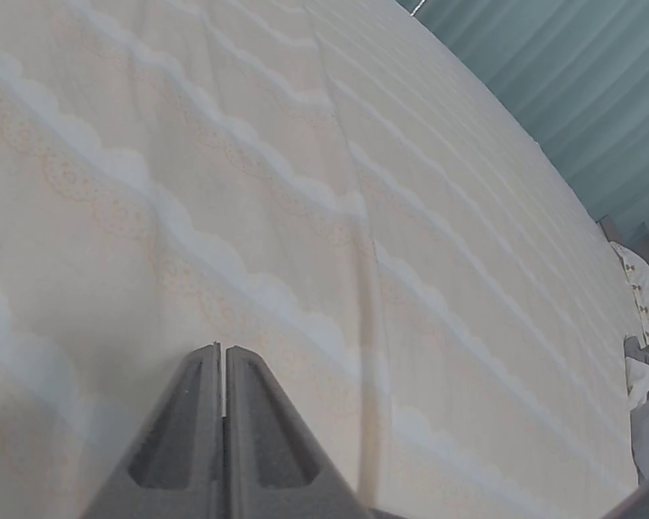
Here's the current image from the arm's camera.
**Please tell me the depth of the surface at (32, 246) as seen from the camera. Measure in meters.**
0.088 meters, roughly.

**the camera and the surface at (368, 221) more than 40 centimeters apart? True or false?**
false

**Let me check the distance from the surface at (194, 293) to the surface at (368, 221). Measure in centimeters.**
roughly 12.2 centimeters

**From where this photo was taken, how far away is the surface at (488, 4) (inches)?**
41.1 inches, roughly.

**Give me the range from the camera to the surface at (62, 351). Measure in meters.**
That's 0.085 meters.

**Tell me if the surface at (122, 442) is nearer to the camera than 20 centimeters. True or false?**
true

